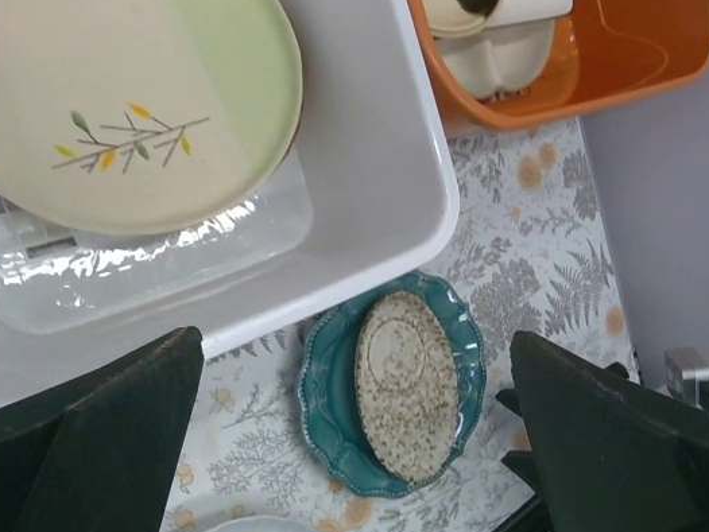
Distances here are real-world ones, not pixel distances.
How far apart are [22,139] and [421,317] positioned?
0.338 metres

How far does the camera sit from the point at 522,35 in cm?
51.1

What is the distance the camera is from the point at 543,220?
0.615m

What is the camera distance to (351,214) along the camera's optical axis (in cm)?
38.5

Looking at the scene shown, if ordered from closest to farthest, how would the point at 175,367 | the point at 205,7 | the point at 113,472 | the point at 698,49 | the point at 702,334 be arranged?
the point at 113,472 → the point at 175,367 → the point at 205,7 → the point at 698,49 → the point at 702,334

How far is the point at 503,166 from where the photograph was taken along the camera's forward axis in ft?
1.914

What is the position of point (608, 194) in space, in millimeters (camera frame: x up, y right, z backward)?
(95, 339, -699)

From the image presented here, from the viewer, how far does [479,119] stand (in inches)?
13.28

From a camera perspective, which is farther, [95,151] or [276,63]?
[276,63]

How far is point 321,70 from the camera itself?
36.1cm

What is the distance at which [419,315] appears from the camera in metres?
0.491

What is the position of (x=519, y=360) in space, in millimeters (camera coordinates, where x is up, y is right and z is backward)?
(-25, 44, -141)

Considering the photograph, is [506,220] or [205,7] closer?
[205,7]

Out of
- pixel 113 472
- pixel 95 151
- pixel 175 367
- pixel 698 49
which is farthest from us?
pixel 698 49

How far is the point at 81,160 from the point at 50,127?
0.024 m

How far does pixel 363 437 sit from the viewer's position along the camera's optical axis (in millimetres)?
464

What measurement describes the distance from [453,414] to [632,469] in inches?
17.17

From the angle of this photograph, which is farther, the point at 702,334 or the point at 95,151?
the point at 702,334

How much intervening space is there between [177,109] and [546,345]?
273 millimetres

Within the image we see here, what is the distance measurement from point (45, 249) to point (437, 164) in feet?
0.821

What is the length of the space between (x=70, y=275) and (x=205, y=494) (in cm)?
19.3

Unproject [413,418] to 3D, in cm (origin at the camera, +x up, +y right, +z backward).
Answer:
(-13.9, 5.4, -47.9)

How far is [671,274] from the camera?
667mm
